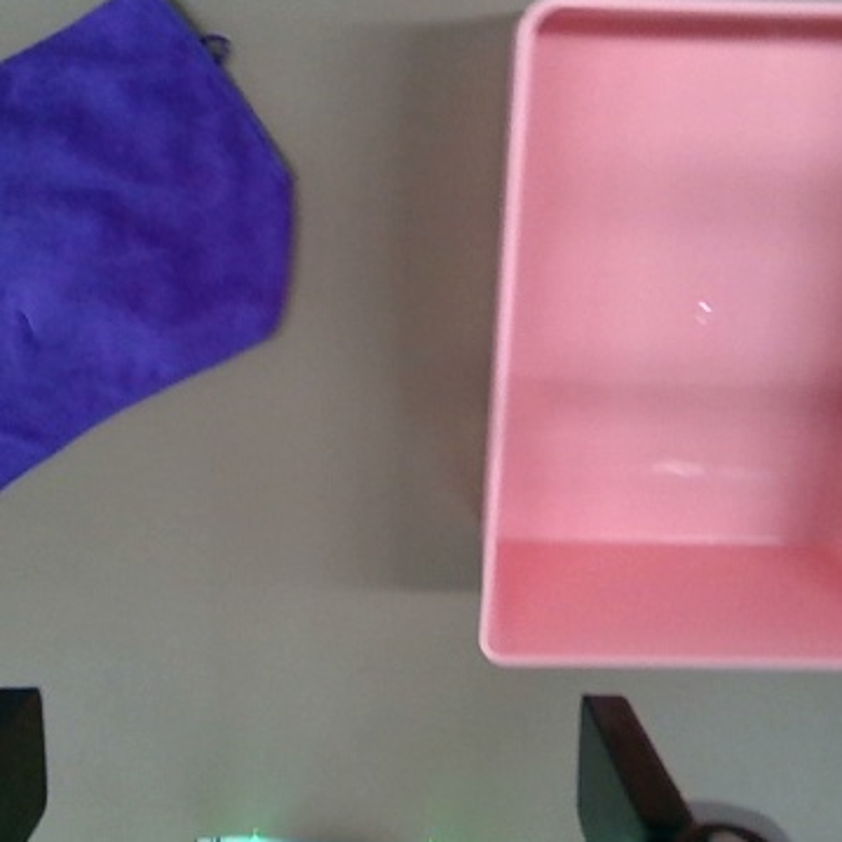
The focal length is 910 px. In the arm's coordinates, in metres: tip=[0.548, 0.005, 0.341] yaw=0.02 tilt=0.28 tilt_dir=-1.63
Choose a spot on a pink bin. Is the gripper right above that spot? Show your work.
Pink bin: at (800, 219)
Spot straight below the gripper: (367, 242)
Error right in the picture ≈ 0.225 m
Error up in the picture ≈ 0.013 m
Picture right, in the arm's axes = (cos(yaw), sin(yaw)) = (cos(0.02), sin(0.02)) = (1.000, 0.020)
Picture up, in the arm's axes = (-sin(yaw), cos(yaw)) = (-0.020, 1.000)
Move = error right × picture right + error up × picture up = 0.225 × (1.000, 0.020) + 0.013 × (-0.020, 1.000) = (0.225, 0.018) m
Goal = tip + move = (0.548, 0.005) + (0.225, 0.018) = (0.773, 0.023) m
Length of the move = √(0.225² + 0.018²) = 0.226 m
Lined up (within 0.02 m)? 0.226 ≥ 0.02, so no
